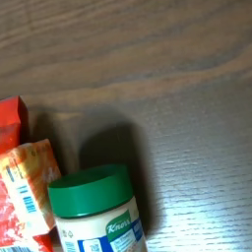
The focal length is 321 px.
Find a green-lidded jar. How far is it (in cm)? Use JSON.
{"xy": [96, 237], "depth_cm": 23.3}
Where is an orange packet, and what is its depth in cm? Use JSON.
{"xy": [29, 191], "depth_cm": 25.6}
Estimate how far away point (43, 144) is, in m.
0.284
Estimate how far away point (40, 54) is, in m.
0.286
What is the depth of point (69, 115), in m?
0.291
